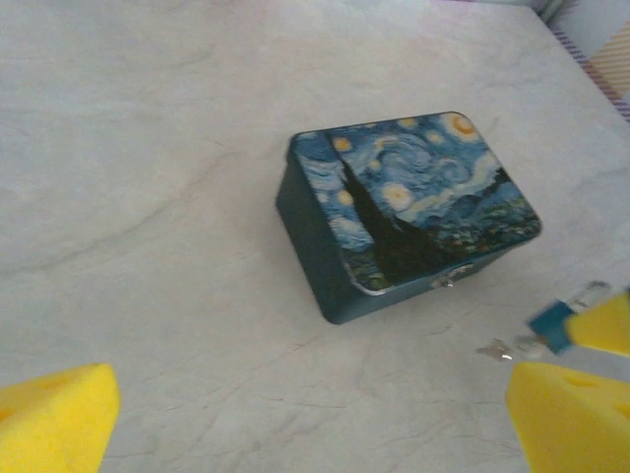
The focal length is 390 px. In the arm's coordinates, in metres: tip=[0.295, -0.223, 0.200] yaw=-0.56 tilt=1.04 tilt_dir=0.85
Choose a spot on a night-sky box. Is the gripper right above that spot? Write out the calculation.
Night-sky box: pixel (404, 212)
Going straight down, the gripper lands at: (233, 443)
Gap right in the picture ~ 0.095 m
Gap up in the picture ~ 0.137 m
Picture right, in the arm's axes = (cos(yaw), sin(yaw)) = (cos(-0.56), sin(-0.56)) = (0.847, -0.531)
Picture up, in the arm's axes = (-sin(yaw), cos(yaw)) = (0.531, 0.847)
Move = gap right * picture right + gap up * picture up = 0.095 * (0.847, -0.531) + 0.137 * (0.531, 0.847) = (0.153, 0.066) m
Target = tip + move = (0.295, -0.223) + (0.153, 0.066) = (0.448, -0.157) m
Distance to move = sqrt(0.153**2 + 0.066**2) = 0.167 m
Lined up (within 0.02 m)? 0.167 >= 0.02, so no
